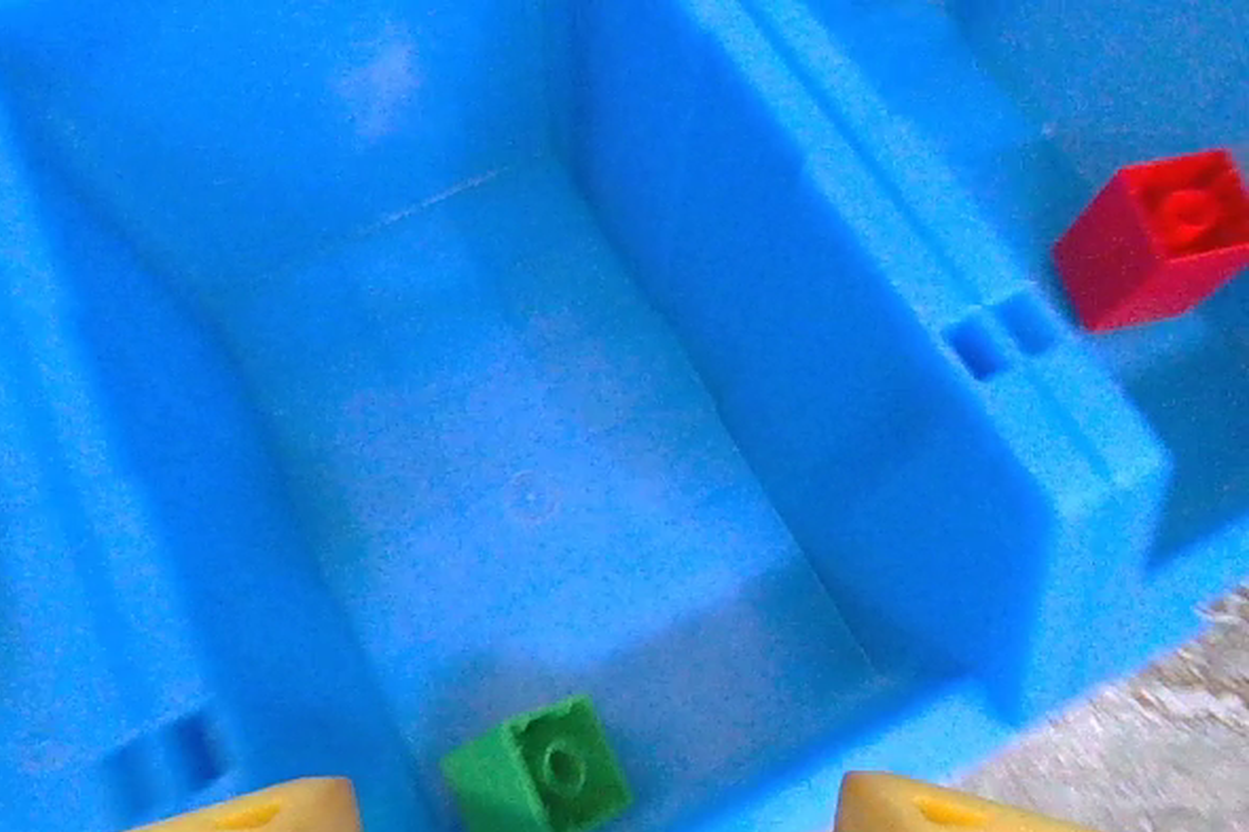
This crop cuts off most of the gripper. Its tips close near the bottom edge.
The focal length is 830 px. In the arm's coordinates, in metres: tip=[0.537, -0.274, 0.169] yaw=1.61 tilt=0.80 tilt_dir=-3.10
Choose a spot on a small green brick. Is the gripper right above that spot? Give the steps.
Small green brick: pixel (534, 782)
Going straight down, the gripper lands at: (599, 817)
Error right in the image ≈ -0.016 m
Error up in the image ≈ 0.009 m
Image right, in the arm's axes = (cos(yaw), sin(yaw)) = (cos(1.61), sin(1.61)) = (-0.039, 0.999)
Image up, in the arm's axes = (-sin(yaw), cos(yaw)) = (-0.999, -0.039)
Move = error right · image right + error up · image up = -0.016 · (-0.039, 0.999) + 0.009 · (-0.999, -0.039) = (-0.008, -0.016) m
Goal = tip + move = (0.537, -0.274) + (-0.008, -0.016) = (0.529, -0.290) m
Distance to move = √((-0.008)² + (-0.016)²) = 0.018 m
Lined up (within 0.02 m)? 0.018 < 0.02, so yes
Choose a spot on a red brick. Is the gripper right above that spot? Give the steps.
Red brick: pixel (1154, 238)
Going straight down, the gripper lands at: (599, 817)
Error right in the image ≈ 0.154 m
Error up in the image ≈ 0.148 m
Image right, in the arm's axes = (cos(yaw), sin(yaw)) = (cos(1.61), sin(1.61)) = (-0.039, 0.999)
Image up, in the arm's axes = (-sin(yaw), cos(yaw)) = (-0.999, -0.039)
Move = error right · image right + error up · image up = 0.154 · (-0.039, 0.999) + 0.148 · (-0.999, -0.039) = (-0.154, 0.148) m
Goal = tip + move = (0.537, -0.274) + (-0.154, 0.148) = (0.383, -0.126) m
Distance to move = √((-0.154)² + 0.148²) = 0.214 m
Lined up (within 0.02 m)? 0.214 ≥ 0.02, so no
